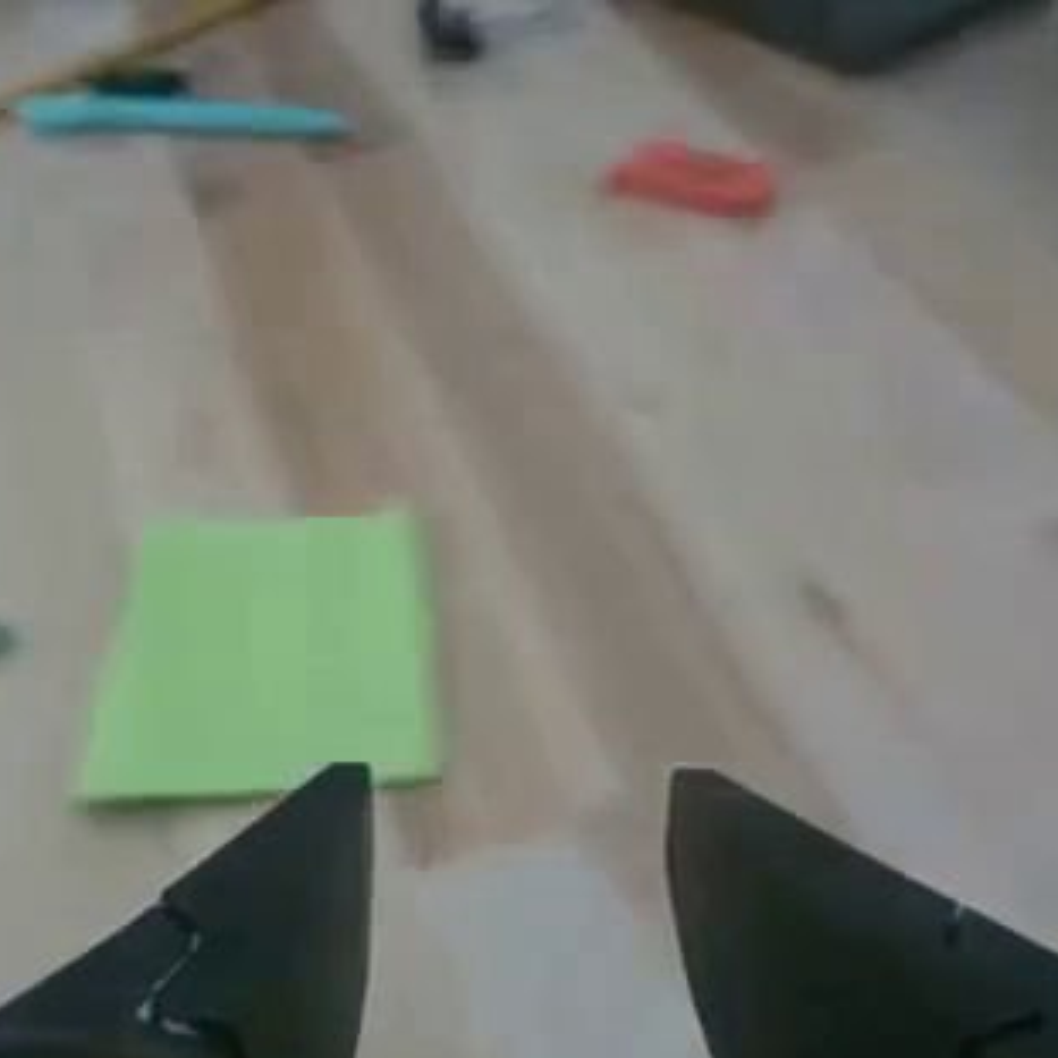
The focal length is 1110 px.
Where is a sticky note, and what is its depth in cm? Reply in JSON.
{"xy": [270, 658], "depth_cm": 24.7}
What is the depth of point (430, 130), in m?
0.38
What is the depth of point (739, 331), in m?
0.30
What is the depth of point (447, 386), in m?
0.30
